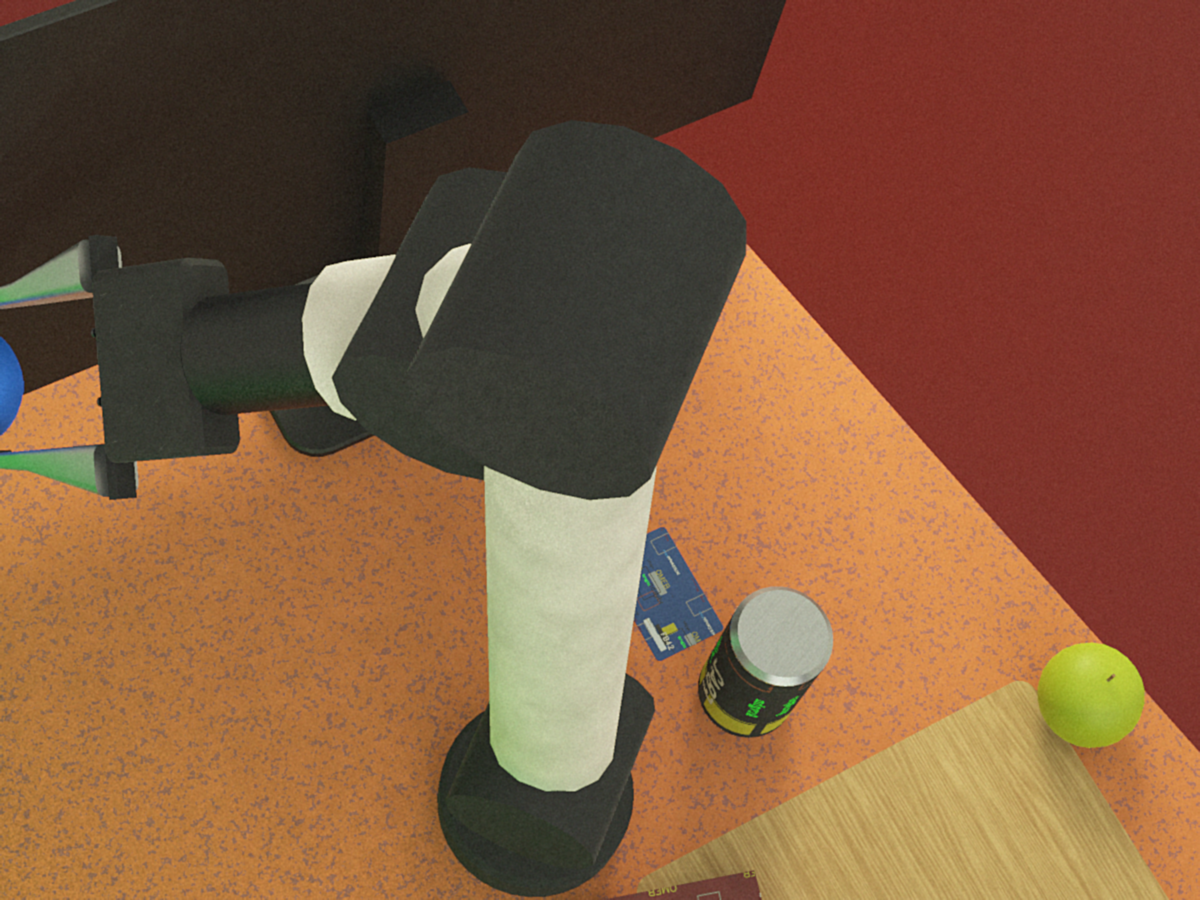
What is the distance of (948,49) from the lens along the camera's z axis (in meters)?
2.605

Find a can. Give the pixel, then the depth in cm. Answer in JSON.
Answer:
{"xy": [764, 661], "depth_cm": 123.2}

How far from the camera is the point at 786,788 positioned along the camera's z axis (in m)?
1.327

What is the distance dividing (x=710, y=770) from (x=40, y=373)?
0.506m

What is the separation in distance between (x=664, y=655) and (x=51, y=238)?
1.632 feet

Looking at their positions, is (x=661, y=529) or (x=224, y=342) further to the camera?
(x=661, y=529)

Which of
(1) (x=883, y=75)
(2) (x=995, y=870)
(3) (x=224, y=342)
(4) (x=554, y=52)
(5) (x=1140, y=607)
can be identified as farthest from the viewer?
(1) (x=883, y=75)

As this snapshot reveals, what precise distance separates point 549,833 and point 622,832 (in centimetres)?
12.3

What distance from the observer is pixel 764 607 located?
1247mm

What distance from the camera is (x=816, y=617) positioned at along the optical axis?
1249 mm

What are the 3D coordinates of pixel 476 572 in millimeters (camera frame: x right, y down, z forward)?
(-85, 84, 1361)

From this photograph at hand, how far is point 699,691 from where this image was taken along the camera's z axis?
133.7cm

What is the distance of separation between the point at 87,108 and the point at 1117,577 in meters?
1.585

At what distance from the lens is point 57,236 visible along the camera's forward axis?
1122 millimetres

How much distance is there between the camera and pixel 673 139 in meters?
2.487

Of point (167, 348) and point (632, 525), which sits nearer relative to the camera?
point (632, 525)

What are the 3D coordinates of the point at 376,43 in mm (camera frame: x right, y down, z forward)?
(-126, -229, 1119)

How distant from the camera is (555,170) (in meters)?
0.712
